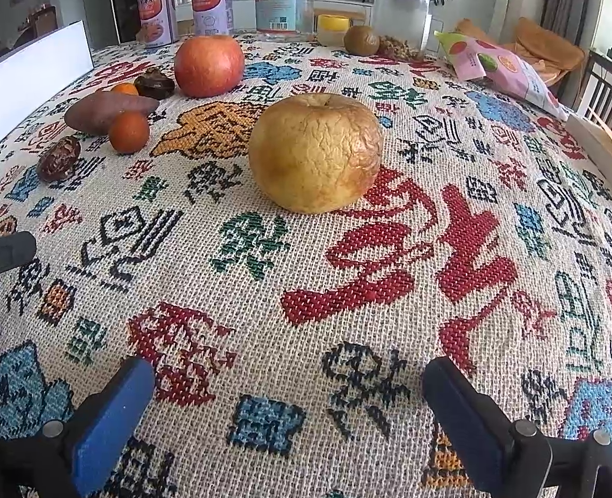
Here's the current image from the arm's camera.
When point (175, 192) and the yellow wrinkled apple at (315, 151) are compared by camera distance, the farther is point (175, 192).
Comparing the patterned tablecloth at (386, 325) with point (178, 424), the nearer to the camera is point (178, 424).
The distance between the lens and point (237, 34) is 46 centimetres.
Point (477, 96) is more remote from the camera than point (430, 146) by 11 centimetres.
Judging by eye, point (126, 291) is 13 centimetres from the camera.
The camera depth at point (27, 294) is 12 centimetres.
The distance separating the patterned tablecloth at (386, 325) and the yellow wrinkled apple at (315, 151) is roughly 8 centimetres.
